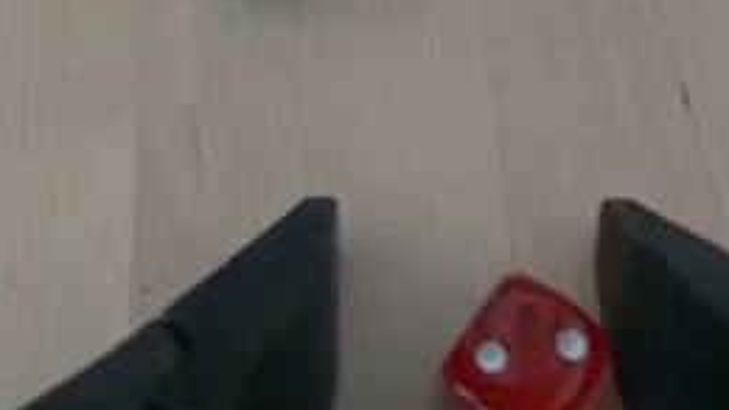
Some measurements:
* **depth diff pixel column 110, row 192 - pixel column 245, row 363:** 3.6cm
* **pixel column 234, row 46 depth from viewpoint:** 11.0cm
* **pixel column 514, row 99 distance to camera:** 10.1cm
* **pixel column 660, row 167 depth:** 9.6cm
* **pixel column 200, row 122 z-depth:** 10.8cm
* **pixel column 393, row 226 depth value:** 10.2cm
